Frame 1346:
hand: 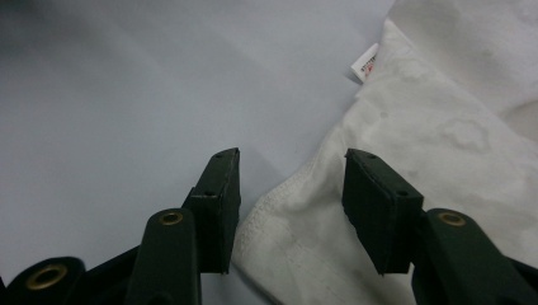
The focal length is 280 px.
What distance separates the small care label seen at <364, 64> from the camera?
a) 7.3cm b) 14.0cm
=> b
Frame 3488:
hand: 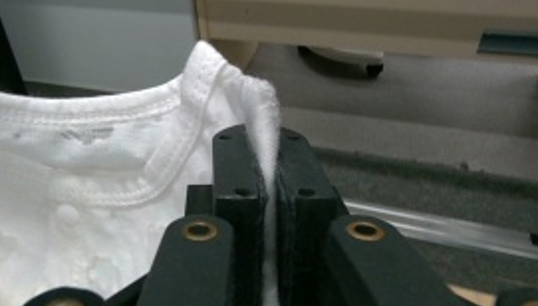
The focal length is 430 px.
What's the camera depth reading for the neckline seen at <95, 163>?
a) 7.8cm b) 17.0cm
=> b
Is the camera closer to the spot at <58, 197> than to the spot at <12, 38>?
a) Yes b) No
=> a
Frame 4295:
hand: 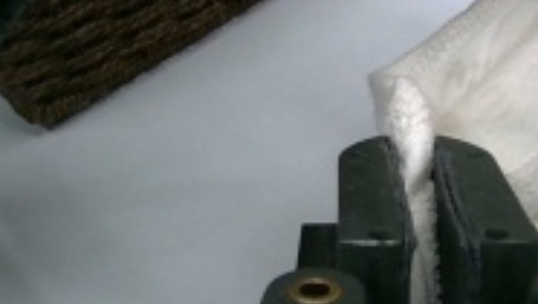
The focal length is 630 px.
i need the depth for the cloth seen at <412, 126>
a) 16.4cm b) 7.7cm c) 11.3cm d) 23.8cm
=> c
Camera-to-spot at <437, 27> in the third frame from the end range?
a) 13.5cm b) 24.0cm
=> a
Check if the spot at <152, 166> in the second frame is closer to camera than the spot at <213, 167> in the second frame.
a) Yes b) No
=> b
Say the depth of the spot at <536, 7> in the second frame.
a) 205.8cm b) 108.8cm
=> b
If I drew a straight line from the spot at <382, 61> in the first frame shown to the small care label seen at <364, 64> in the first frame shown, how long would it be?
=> 1.4cm
